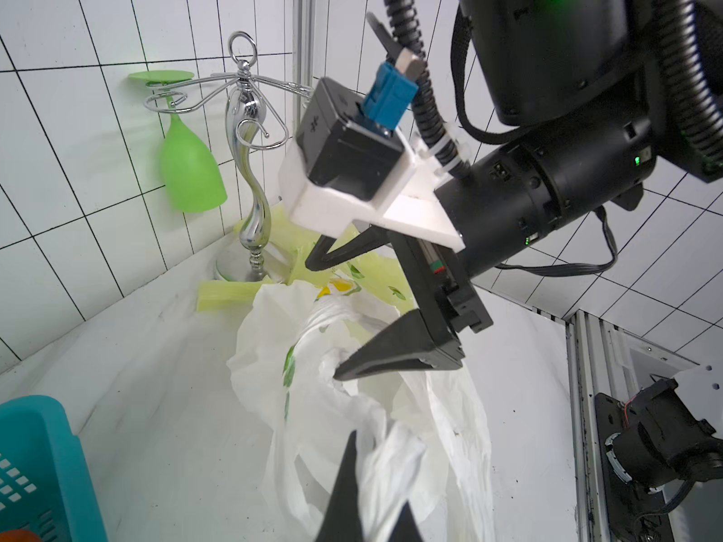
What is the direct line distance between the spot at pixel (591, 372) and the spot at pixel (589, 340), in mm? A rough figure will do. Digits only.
75
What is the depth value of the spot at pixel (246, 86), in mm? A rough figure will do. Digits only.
382
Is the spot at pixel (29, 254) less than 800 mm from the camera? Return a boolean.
True
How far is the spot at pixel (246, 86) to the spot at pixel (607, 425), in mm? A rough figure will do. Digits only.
673
